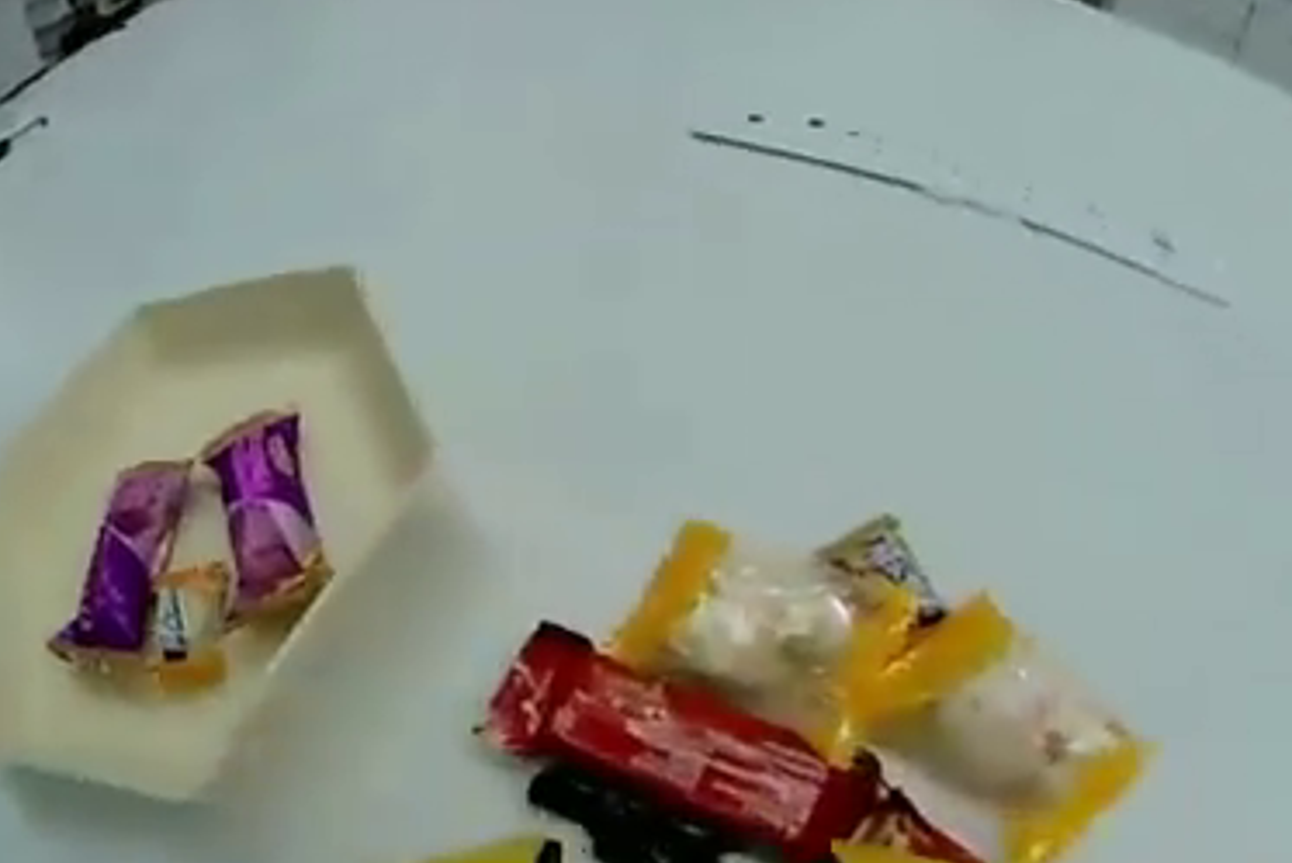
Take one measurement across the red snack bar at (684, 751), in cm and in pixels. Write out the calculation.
Real size: about 2.8 cm
Opposite edges: (663, 803), (709, 694)
Apparent size = sqrt((709 - 663)^2 + (803 - 694)^2) = 118 px
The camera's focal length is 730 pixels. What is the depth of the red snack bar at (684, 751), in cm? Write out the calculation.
Depth = focal length * real size / apparent size = 730 * 2.8 / 118 = 17.3 cm
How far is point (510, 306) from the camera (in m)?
0.271
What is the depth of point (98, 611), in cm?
17.3
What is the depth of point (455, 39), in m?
0.464
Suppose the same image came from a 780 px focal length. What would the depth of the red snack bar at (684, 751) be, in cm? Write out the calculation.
Depth = focal length * real size / apparent size = 780 * 2.8 / 118 = 18.5 cm
